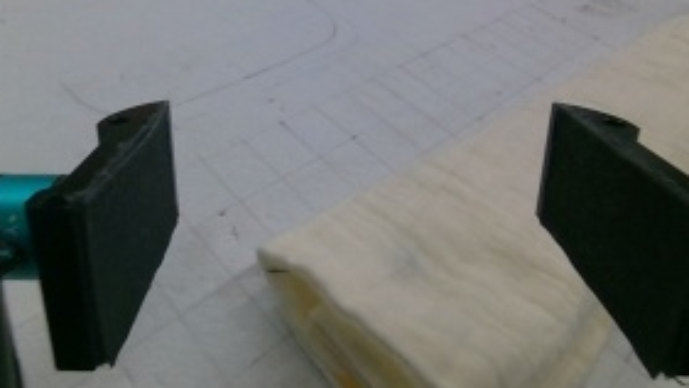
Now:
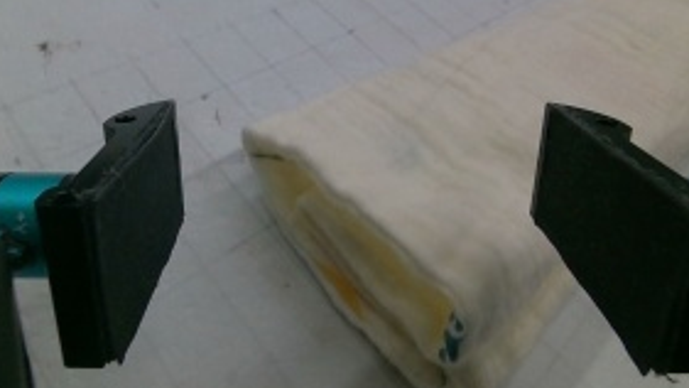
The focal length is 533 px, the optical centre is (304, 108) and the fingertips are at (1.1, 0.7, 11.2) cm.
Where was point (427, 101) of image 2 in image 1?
[424, 209]
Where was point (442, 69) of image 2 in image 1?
[437, 176]
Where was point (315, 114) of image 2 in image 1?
[321, 229]
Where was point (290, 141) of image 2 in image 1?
[299, 260]
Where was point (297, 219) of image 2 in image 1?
[311, 330]
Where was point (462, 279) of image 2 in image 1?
out of view
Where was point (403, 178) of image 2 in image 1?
[404, 288]
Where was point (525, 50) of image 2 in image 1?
[516, 148]
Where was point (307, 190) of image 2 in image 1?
[318, 304]
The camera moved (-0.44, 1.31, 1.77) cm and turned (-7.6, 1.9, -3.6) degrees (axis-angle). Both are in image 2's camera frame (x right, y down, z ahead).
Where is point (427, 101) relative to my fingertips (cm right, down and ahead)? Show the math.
Same point in image 1: (424, 209)
Lens distortion: small
Corrected for the turn = (424, 209) rotated by (7.6, -1.9, 3.6) degrees = (399, 143)
Disparity in y = 143 - 101 = 42 px
Pixels from centre = 143 - 108 = 35 px
Depth = (focal length × move down - pixels from centre × move ahead) / disparity = (533 × 1.31 - 35 × 1.77) / 42 = (698.23 - 61.95) / 42 = 636.28 / 42 = 15.1 cm
Right of the camera = (x - centre x) × depth / focal length = (427 - 304) × 15.1 / 533 = 3.5 cm
Down from the camera = (y - centre y) × depth / focal length = (101 - 108) × 15.1 / 533 = -0.2 cm
From the fingertips = (right, down, depth) - fingertips = (3.5, -0.2, 15.1) - (1.1, 0.7, 11.2) = (2.4, -0.9, 3.9) cm
Between the fingers? no
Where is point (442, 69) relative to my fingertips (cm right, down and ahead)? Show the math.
Same point in image 1: (437, 176)
Lens distortion: small
Corrected for the turn = (437, 176) rotated by (7.6, -1.9, 3.6) degrees = (415, 112)
Disparity in y = 112 - 69 = 43 px
Pixels from centre = 112 - 108 = 4 px
Depth = (focal length × move down - pixels from centre × move ahead) / disparity = (533 × 1.31 - 4 × 1.77) / 43 = (698.23 - 7.08) / 43 = 691.15 / 43 = 16.1 cm
Right of the camera = (x - centre x) × depth / focal length = (442 - 304) × 16.1 / 533 = 4.2 cm
Down from the camera = (y - centre y) × depth / focal length = (69 - 108) × 16.1 / 533 = -1.2 cm
From the fingertips = (right, down, depth) - fingertips = (4.2, -1.2, 16.1) - (1.1, 0.7, 11.2) = (3.1, -1.9, 4.9) cm
Between the fingers? no
